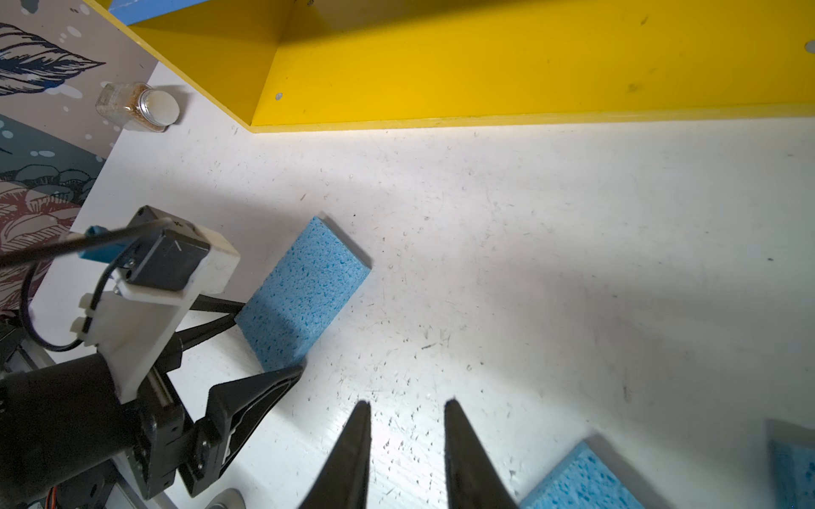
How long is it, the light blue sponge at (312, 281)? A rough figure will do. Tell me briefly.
End to end, the light blue sponge at (312, 281) spans about 12 centimeters.
